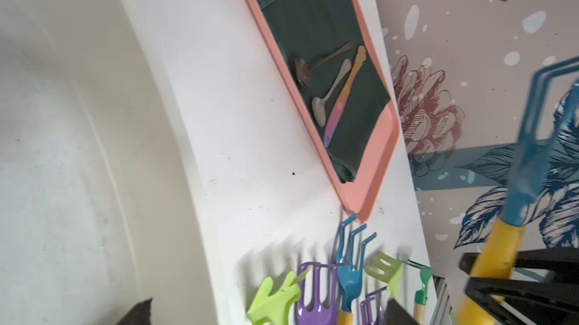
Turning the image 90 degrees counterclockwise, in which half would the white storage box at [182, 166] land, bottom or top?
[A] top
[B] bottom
[B] bottom
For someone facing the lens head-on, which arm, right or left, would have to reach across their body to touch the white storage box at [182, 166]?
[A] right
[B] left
[B] left
